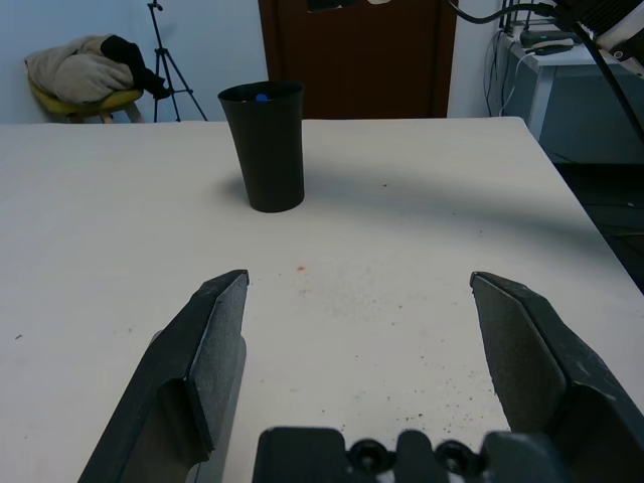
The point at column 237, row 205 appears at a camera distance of 41.9 cm.
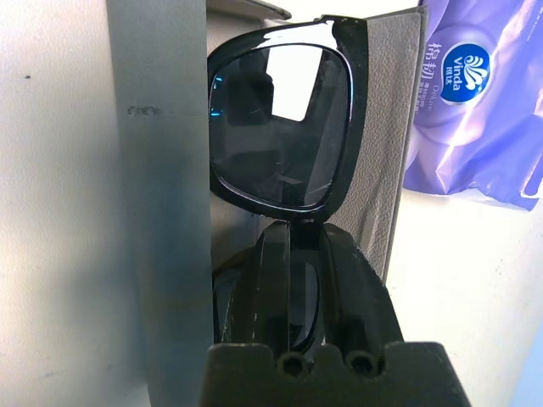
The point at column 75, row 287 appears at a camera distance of 10.8 cm.
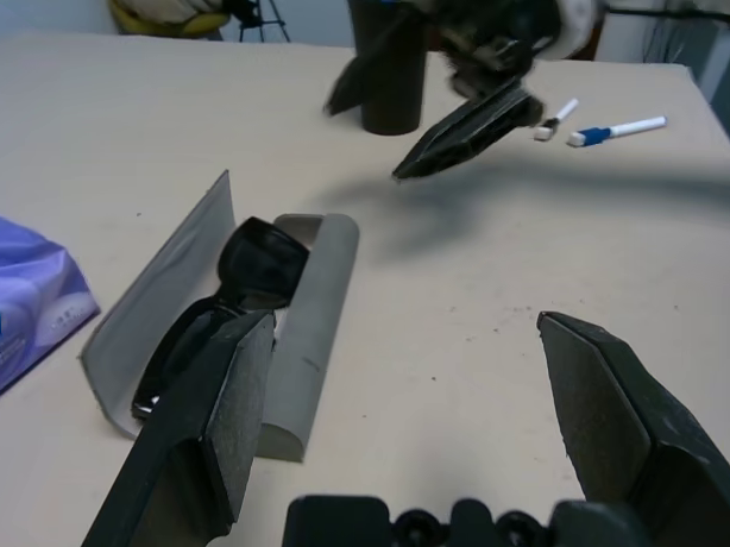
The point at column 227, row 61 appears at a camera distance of 67.6 cm.
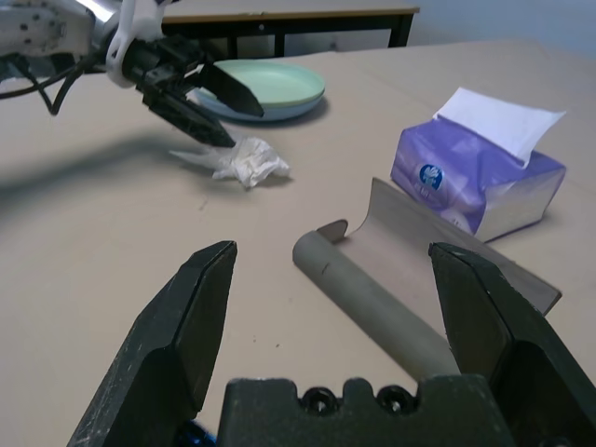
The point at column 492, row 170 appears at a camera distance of 30.2 cm.
